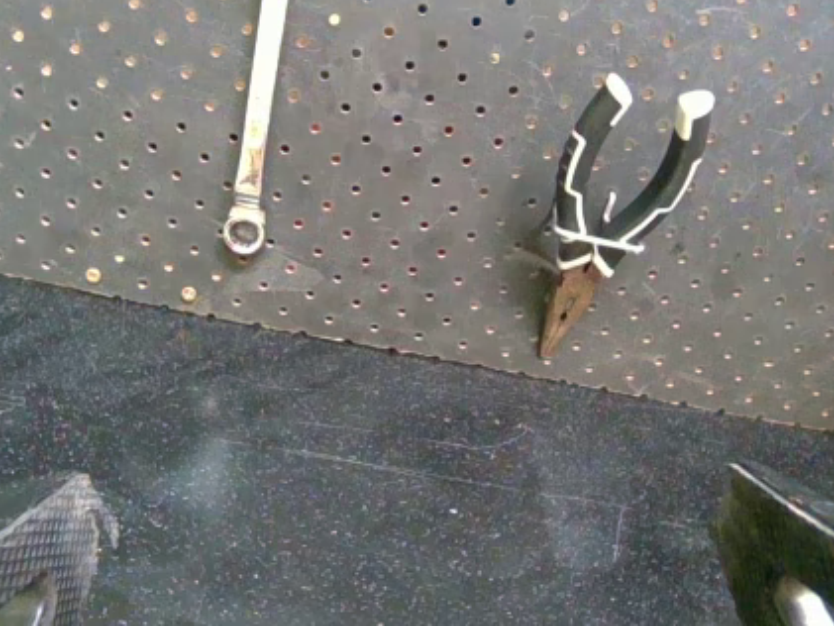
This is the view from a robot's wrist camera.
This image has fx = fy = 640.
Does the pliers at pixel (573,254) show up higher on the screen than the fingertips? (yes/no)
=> Yes.
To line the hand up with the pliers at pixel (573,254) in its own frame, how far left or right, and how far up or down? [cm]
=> You'd move 7.5 cm right and 5.8 cm down.
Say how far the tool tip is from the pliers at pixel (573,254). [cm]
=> Roughly 23.8 cm.
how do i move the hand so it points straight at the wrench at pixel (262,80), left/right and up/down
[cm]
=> That's 7.7 cm left and 1.9 cm up.
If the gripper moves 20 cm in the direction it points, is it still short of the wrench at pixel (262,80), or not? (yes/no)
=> yes
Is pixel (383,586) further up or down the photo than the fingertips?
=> In the photo, pixel (383,586) appears further down.
